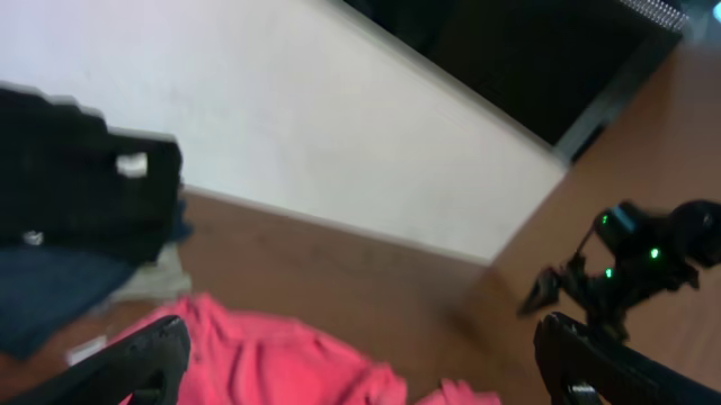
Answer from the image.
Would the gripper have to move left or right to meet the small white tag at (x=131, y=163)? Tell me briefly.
Hmm, left.
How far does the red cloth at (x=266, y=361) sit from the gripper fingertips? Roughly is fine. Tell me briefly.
My estimate: 35 centimeters.
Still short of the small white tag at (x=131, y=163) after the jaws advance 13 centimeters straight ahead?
Yes.
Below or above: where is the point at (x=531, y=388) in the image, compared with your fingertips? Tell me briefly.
The point at (x=531, y=388) appears below the fingertips in the image.
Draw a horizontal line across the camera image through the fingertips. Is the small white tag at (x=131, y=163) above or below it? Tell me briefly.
The small white tag at (x=131, y=163) appears above the fingertips in the camera image.
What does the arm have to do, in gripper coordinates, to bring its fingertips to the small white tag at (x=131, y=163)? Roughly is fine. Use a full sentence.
Shift 26 centimeters to the left, 6 centimeters down and 31 centimeters forward.
